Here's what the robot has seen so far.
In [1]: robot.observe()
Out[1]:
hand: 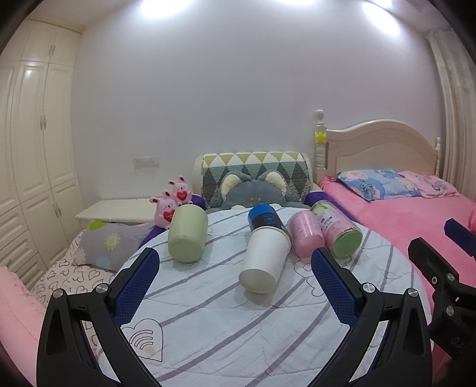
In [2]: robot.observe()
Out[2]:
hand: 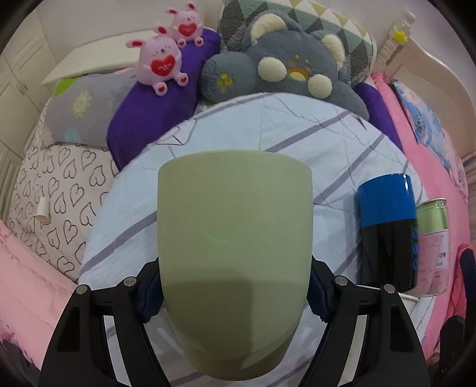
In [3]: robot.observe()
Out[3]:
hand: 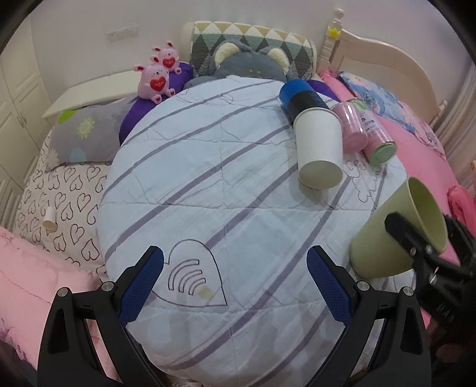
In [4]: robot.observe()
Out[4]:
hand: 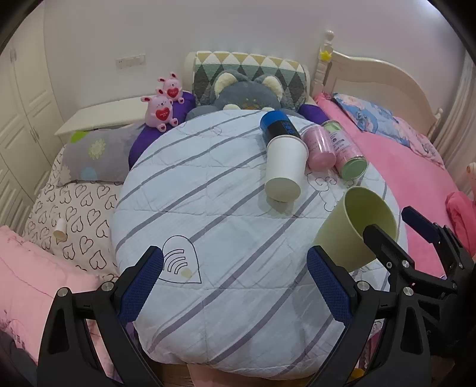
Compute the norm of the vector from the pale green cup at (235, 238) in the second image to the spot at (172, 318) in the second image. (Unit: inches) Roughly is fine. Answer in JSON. {"value_in": 2}
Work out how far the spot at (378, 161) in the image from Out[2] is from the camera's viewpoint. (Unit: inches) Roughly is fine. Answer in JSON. {"value_in": 7}
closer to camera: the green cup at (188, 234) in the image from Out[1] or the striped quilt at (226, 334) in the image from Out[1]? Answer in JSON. {"value": "striped quilt"}
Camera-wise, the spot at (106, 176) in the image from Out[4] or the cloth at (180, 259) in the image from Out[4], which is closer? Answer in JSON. {"value": "cloth at (180, 259) in the image from Out[4]"}
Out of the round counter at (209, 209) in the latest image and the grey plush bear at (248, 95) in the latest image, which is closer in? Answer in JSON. {"value": "round counter"}
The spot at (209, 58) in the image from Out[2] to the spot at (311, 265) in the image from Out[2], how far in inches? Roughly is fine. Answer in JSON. {"value_in": 25}
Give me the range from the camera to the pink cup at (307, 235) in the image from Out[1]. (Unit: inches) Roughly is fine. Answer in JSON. {"value_in": 11}
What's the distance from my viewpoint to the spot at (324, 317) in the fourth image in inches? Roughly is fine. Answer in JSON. {"value_in": 6}
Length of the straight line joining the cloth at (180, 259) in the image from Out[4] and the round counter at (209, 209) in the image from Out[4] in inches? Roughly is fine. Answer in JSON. {"value_in": 3}
